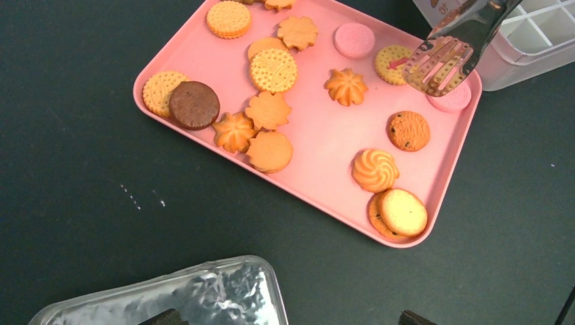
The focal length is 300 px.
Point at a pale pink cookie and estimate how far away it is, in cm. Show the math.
Pixel: (354, 40)
Endpoints: (334, 40), (374, 40)
Size in pixels = 374 - 334 = 40 px
Physical size ≈ 4.4 cm
Depth = focal length · physical size / size in pixels = 300 · 4.4 / 40 = 33.0 cm
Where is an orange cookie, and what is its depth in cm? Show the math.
Pixel: (298, 30)
Endpoints: (277, 32), (317, 34)
Size in pixels = √((317 - 277)² + (34 - 32)²) = 40 px
Physical size ≈ 4.2 cm
Depth = focal length · physical size / size in pixels = 300 · 4.2 / 40 = 31.5 cm
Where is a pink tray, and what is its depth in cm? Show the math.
Pixel: (332, 130)
Endpoints: (185, 23), (452, 169)
Size in pixels = √((452 - 185)² + (169 - 23)²) = 304 px
Physical size ≈ 30.6 cm
Depth = focal length · physical size / size in pixels = 300 · 30.6 / 304 = 30.2 cm
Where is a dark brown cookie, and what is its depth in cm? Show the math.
Pixel: (194, 101)
Endpoints: (169, 105), (219, 105)
Size in pixels = 219 - 169 = 50 px
Physical size ≈ 4.3 cm
Depth = focal length · physical size / size in pixels = 300 · 4.3 / 50 = 25.8 cm
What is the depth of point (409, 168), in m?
0.277
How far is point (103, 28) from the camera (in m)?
0.318
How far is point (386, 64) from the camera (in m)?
0.309
